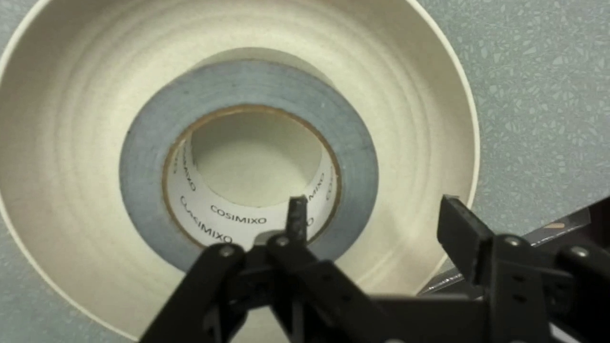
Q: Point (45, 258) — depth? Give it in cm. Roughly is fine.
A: The depth of point (45, 258) is 20 cm.
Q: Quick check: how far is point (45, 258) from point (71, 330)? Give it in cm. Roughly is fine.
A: The straight-line distance between point (45, 258) and point (71, 330) is 10 cm.
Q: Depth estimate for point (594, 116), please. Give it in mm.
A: Point (594, 116) is at a depth of 232 mm.
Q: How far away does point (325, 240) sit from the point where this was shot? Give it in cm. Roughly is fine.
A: The distance between the lens and point (325, 240) is 18 cm.
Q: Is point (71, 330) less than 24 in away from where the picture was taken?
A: yes
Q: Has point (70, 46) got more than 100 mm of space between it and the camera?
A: yes
